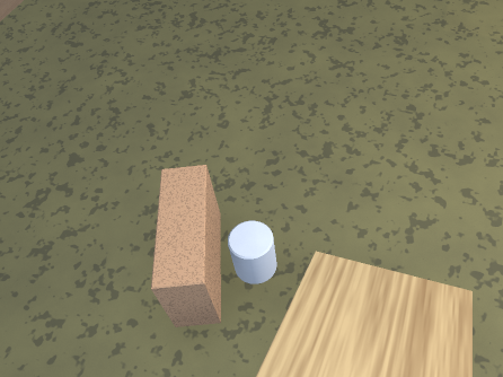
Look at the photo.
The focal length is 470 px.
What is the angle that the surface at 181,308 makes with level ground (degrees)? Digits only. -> 90
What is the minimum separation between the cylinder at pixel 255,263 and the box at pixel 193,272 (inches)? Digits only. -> 0.4
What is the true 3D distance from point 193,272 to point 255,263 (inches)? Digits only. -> 1.9
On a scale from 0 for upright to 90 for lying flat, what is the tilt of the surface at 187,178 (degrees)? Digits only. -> 90
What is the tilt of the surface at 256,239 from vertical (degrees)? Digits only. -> 90
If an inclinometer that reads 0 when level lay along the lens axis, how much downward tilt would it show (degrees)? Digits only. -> 50
